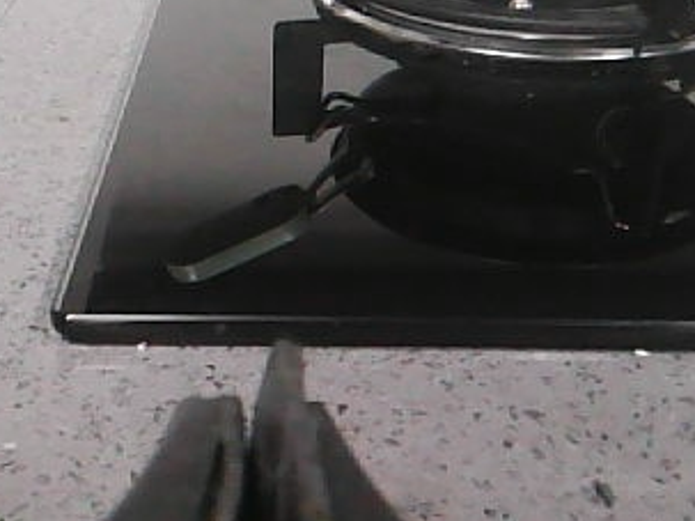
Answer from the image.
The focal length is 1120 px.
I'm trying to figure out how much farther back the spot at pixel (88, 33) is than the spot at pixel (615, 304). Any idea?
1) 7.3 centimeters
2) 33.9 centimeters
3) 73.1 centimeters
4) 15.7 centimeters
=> 4
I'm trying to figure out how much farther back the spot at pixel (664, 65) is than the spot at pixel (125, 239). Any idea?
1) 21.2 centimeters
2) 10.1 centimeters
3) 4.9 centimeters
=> 2
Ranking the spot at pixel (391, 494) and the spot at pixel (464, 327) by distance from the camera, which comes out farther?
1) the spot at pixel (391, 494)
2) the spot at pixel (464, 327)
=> 2
